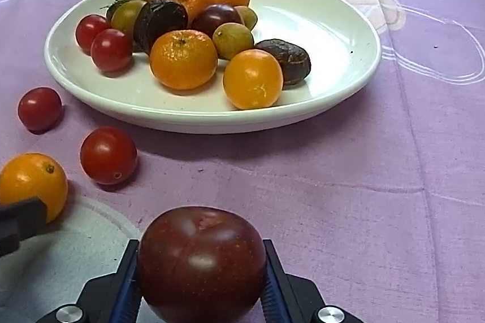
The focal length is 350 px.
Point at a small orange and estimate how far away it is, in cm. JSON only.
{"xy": [185, 56], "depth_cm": 20.6}
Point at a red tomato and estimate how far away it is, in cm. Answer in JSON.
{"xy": [107, 152], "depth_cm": 16.8}
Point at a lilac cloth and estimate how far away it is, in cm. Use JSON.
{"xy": [455, 199], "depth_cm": 16.2}
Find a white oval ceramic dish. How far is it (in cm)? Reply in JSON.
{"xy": [298, 12], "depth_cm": 29.5}
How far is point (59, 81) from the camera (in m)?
0.191
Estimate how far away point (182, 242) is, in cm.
9.8
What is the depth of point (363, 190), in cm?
17.5
